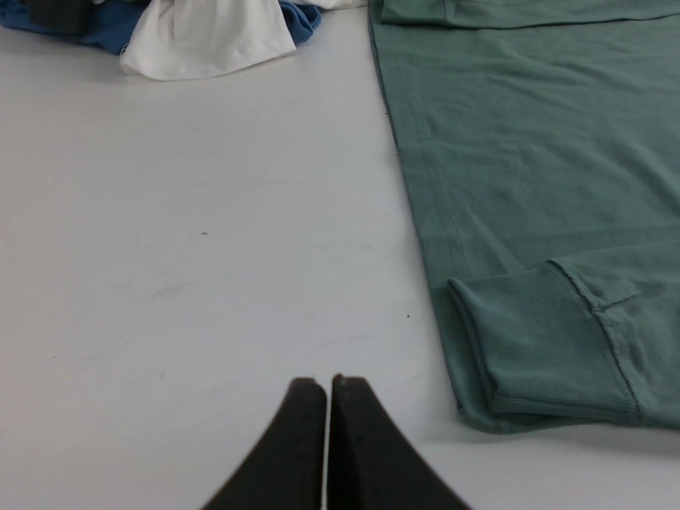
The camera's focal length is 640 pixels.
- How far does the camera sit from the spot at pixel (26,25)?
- In this image, the depth of the spot at pixel (26,25) is roughly 574 mm.
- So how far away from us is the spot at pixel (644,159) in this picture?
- The spot at pixel (644,159) has a depth from the camera of 405 mm.
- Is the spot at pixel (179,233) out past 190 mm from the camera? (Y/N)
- Y
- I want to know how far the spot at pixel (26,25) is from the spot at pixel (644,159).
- The spot at pixel (26,25) and the spot at pixel (644,159) sit about 523 mm from each other.
